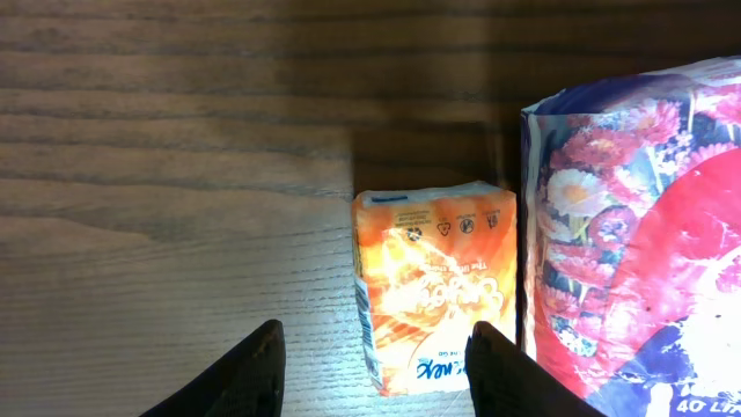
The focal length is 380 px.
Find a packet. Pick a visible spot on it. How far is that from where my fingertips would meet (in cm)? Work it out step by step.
Where the fingertips would meet: pixel (369, 342), depth ≈ 9.5 cm
Packet: pixel (435, 233), depth ≈ 11.7 cm
Forward = object depth - fingertip depth = 11.7 - 9.5 = 2.2 cm
Right of the fingertips ≈ 2.0 cm
Down from the fingertips ≈ -2.6 cm
Distance = sqrt(forward^2 + right^2 + down^2) = sqrt(2.2^2 + 2.0^2 + (-2.6)^2) = 3.9 cm
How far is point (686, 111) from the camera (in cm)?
8.5
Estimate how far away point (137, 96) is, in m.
0.135
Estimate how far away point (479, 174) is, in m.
0.145
